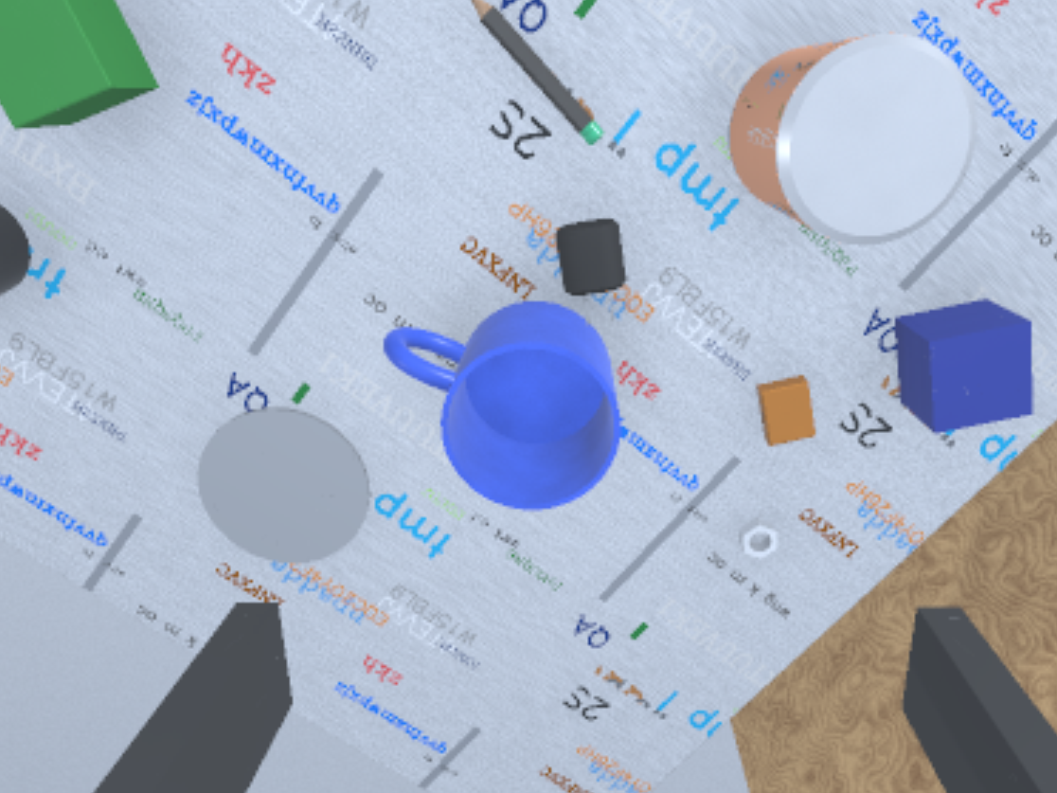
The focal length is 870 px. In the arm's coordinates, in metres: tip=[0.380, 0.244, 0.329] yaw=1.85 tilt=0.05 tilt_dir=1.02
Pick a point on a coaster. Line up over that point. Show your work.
Coaster: at (282, 484)
Spot straight below the gripper: (574, 291)
Error right in the picture ≈ -0.163 m
Error up in the picture ≈ -0.110 m
Picture right, in the arm's axes = (cos(yaw), sin(yaw)) = (cos(1.85), sin(1.85)) = (-0.276, 0.961)
Picture up, in the arm's axes = (-sin(yaw), cos(yaw)) = (-0.961, -0.276)
Move = error right × picture right + error up × picture up = -0.163 × (-0.276, 0.961) + (-0.110) × (-0.961, -0.276) = (0.151, -0.126) m
Goal = tip + move = (0.380, 0.244) + (0.151, -0.126) = (0.531, 0.118) m
Length of the move = √(0.151² + (-0.126)²) = 0.197 m
Lined up before moving (within 0.02 m)? 0.197 ≥ 0.02, so no
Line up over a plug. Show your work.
Plug: at (592, 260)
Spot straight below the gripper: (574, 291)
Error right in the picture ≈ 0.009 m
Error up in the picture ≈ 0.015 m
Picture right, in the arm's axes = (cos(yaw), sin(yaw)) = (cos(1.85), sin(1.85)) = (-0.276, 0.961)
Picture up, in the arm's axes = (-sin(yaw), cos(yaw)) = (-0.961, -0.276)
Move = error right × picture right + error up × picture up = 0.009 × (-0.276, 0.961) + 0.015 × (-0.961, -0.276) = (-0.017, 0.005) m
Goal = tip + move = (0.380, 0.244) + (-0.017, 0.005) = (0.363, 0.249) m
Length of the move = √((-0.017)² + 0.005²) = 0.018 m
Lined up before moving (within 0.02 m)? 0.018 < 0.02, so yes
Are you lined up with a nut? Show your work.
Nut: at (754, 530)
Spot straight below the gripper: (574, 291)
Error right in the picture ≈ 0.101 m
Error up in the picture ≈ -0.140 m
Picture right, in the arm's axes = (cos(yaw), sin(yaw)) = (cos(1.85), sin(1.85)) = (-0.276, 0.961)
Picture up, in the arm's axes = (-sin(yaw), cos(yaw)) = (-0.961, -0.276)
Move = error right × picture right + error up × picture up = 0.101 × (-0.276, 0.961) + (-0.140) × (-0.961, -0.276) = (0.107, 0.136) m
Goal = tip + move = (0.380, 0.244) + (0.107, 0.136) = (0.487, 0.380) m
Length of the move = √(0.107² + 0.136²) = 0.173 m
Lined up (within 0.02 m)? 0.173 ≥ 0.02, so no
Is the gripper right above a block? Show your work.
Block: at (785, 410)
Spot straight below the gripper: (574, 291)
Error right in the picture ≈ 0.112 m
Error up in the picture ≈ -0.067 m
Picture right, in the arm's axes = (cos(yaw), sin(yaw)) = (cos(1.85), sin(1.85)) = (-0.276, 0.961)
Picture up, in the arm's axes = (-sin(yaw), cos(yaw)) = (-0.961, -0.276)
Move = error right × picture right + error up × picture up = 0.112 × (-0.276, 0.961) + (-0.067) × (-0.961, -0.276) = (0.033, 0.126) m
Goal = tip + move = (0.380, 0.244) + (0.033, 0.126) = (0.413, 0.370) m
Length of the move = √(0.033² + 0.126²) = 0.130 m
Lined up (within 0.02 m)? 0.130 ≥ 0.02, so no
